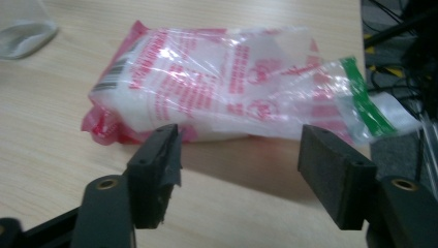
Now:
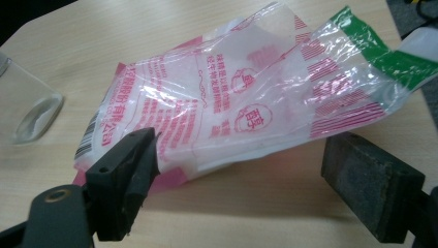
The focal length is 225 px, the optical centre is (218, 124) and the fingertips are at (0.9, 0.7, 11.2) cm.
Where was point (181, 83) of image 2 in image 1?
[206, 58]
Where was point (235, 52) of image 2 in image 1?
[258, 50]
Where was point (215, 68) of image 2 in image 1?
[239, 56]
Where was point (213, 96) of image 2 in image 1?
[230, 78]
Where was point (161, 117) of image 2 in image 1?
[184, 81]
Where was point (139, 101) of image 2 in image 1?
[167, 63]
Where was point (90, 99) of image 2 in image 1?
[90, 41]
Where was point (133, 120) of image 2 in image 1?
[160, 76]
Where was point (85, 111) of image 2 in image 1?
[82, 50]
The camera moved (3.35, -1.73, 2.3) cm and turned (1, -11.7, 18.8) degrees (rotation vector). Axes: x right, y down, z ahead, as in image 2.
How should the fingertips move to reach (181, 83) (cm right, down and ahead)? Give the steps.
In image 1: (206, 58)
Lens distortion: small
Corrected for the turn = (206, 58) rotated by (-1, 11.7, -18.8) degrees = (231, 62)
Parallax in x = 231 - 181 = 50 px
Pixels from centre = 231 - 218 = 13 px
Depth = (focal length × move right - pixels from centre × move ahead) / parallax = (225 × 3.35 - 13 × 2.3) / 50 = (753.75 - 29.9) / 50 = 723.85 / 50 = 14.5 cm
Right of the camera = (x - centre x) × depth / focal length = (181 - 218) × 14.5 / 225 = -2.4 cm
Down from the camera = (y - centre y) × depth / focal length = (83 - 124) × 14.5 / 225 = -2.6 cm
Offset = (right, down, depth) - fingertips = (-2.4, -2.6, 14.5) - (0.9, 0.7, 11.2) = (-3.3, -3.3, 3.3) cm
If I closed now, would that point be between the fingertips? no
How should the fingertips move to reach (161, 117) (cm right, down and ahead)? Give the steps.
In image 1: (184, 81)
Lens distortion: small
Corrected for the turn = (184, 81) rotated by (-1, 11.7, -18.8) degrees = (218, 91)
Parallax in x = 218 - 161 = 57 px
Pixels from centre = 218 - 218 = 0 px
Depth = (focal length × move right - pixels from centre × move ahead) / parallax = (225 × 3.35 - 0 × 2.3) / 57 = (753.75 - 0) / 57 = 753.75 / 57 = 13.2 cm
Right of the camera = (x - centre x) × depth / focal length = (161 - 218) × 13.2 / 225 = -3.3 cm
Down from the camera = (y - centre y) × depth / focal length = (117 - 124) × 13.2 / 225 = -0.4 cm
Offset = (right, down, depth) - fingertips = (-3.3, -0.4, 13.2) - (0.9, 0.7, 11.2) = (-4.2, -1.1, 2.0) cm
If I closed now, would that point be between the fingertips? no
